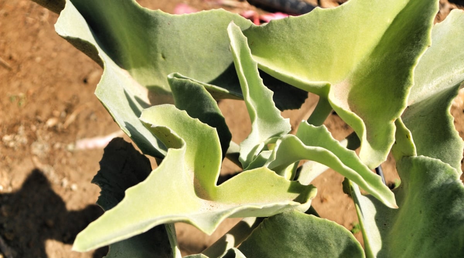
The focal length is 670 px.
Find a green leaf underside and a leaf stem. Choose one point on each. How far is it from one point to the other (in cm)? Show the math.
Green leaf underside: at (192, 186), depth: about 43.8 cm
Leaf stem: at (320, 112), depth: about 51.3 cm
Difference in the image plane: about 10.7 cm
Depth difference = 51.3 - 43.8 = 7.5 cm
Total distance = sqrt(difference in the image plane^2 + depth difference^2) = sqrt(10.7^2 + 7.5^2) = 13.1 cm
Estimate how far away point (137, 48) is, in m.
0.528
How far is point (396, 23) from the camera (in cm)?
47.0
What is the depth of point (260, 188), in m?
0.436
